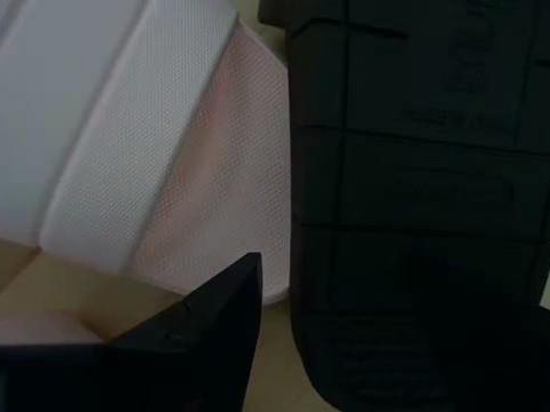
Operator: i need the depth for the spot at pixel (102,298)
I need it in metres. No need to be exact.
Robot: 0.14 m.
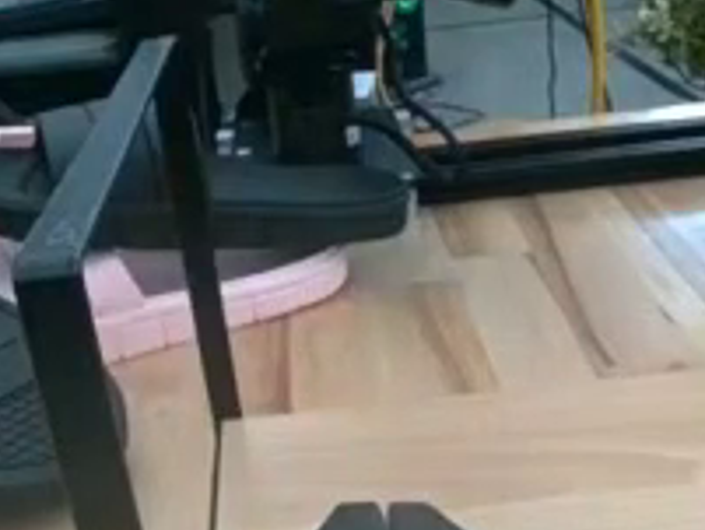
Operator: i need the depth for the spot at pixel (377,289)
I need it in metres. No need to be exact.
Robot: 0.63 m.
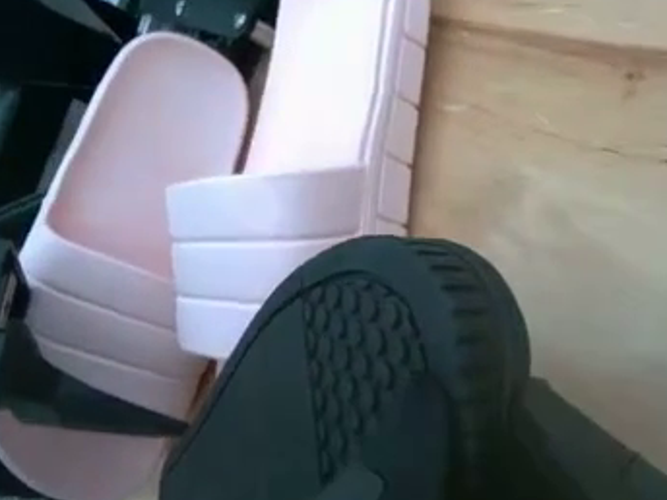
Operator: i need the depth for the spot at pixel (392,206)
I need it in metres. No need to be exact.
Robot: 0.23 m.
